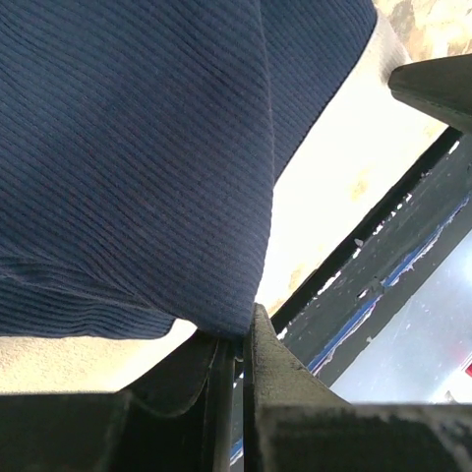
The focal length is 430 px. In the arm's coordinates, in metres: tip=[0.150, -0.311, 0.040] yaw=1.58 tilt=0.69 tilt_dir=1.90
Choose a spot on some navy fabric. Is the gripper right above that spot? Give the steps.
Navy fabric: pixel (74, 133)
Where the gripper would land: (191, 258)
Error right in the picture ≈ -0.037 m
Error up in the picture ≈ 0.070 m
Picture right, in the arm's axes = (cos(yaw), sin(yaw)) = (cos(1.58), sin(1.58)) = (-0.009, 1.000)
Picture up, in the arm's axes = (-sin(yaw), cos(yaw)) = (-1.000, -0.009)
Move = error right × picture right + error up × picture up = -0.037 × (-0.009, 1.000) + 0.070 × (-1.000, -0.009) = (-0.070, -0.038) m
Target = tip + move = (0.150, -0.311) + (-0.070, -0.038) = (0.080, -0.349) m
Distance to move = √((-0.070)² + (-0.038)²) = 0.080 m
Lined up (within 0.02 m)? 0.080 ≥ 0.02, so no
